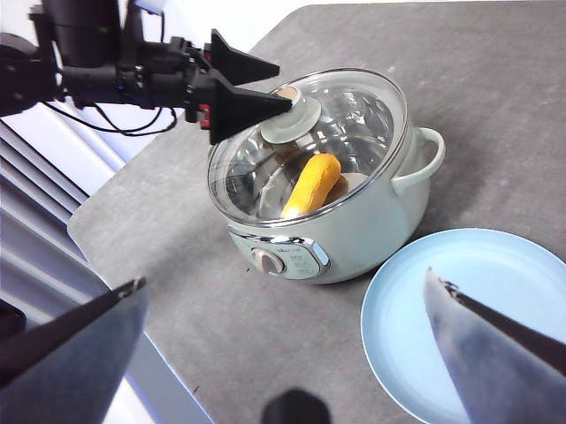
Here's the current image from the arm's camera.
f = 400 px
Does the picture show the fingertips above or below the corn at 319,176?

below

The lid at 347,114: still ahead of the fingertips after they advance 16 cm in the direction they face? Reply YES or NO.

YES

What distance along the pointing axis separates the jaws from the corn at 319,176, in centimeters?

33.0

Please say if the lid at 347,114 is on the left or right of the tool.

right

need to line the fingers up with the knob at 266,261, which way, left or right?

left

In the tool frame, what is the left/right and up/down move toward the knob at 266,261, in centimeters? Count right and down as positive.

(-2.3, 12.0)

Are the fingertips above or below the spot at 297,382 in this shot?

above

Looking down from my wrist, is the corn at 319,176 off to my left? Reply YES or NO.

NO

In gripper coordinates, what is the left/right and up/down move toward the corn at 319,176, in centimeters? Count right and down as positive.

(3.5, 5.7)

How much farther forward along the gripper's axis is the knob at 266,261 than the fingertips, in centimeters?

24.0

